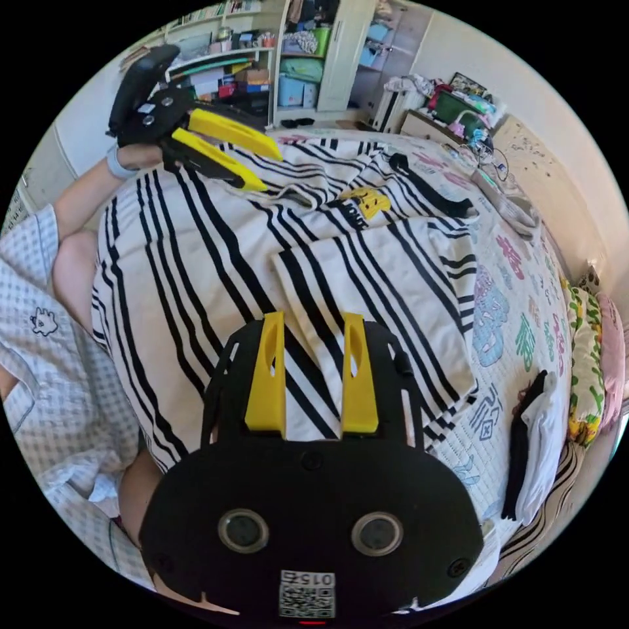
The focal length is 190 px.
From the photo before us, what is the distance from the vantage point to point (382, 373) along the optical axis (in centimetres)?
7.7

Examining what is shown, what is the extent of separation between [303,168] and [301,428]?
0.39 meters

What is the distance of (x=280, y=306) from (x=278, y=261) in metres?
0.05

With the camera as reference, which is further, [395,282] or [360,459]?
[395,282]

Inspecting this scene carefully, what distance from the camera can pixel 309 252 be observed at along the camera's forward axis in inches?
8.07

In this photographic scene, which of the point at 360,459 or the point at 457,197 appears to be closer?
the point at 360,459

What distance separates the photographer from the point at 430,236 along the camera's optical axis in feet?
0.85

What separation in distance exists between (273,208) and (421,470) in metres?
0.29

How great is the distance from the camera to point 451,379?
18.9 centimetres

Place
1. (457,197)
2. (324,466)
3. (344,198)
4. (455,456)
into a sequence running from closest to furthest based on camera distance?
(324,466) < (455,456) < (344,198) < (457,197)

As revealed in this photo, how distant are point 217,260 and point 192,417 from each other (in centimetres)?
16.7

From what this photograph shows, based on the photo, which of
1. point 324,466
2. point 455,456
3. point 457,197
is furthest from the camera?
point 457,197

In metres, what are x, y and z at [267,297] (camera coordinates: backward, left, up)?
(-0.188, 0.047, 0.022)

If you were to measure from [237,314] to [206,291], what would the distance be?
0.05 meters

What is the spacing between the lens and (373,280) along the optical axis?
213 mm

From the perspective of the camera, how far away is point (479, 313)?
233 mm

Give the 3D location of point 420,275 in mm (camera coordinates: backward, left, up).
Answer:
(-228, -148, 59)

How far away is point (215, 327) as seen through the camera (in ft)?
0.55

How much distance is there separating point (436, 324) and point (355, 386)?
0.648ft

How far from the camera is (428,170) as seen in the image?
1.233 feet

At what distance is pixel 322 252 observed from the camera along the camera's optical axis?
0.21 m

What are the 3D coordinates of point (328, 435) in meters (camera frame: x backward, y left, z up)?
(-0.155, -0.014, -0.111)

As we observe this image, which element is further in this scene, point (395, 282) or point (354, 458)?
point (395, 282)
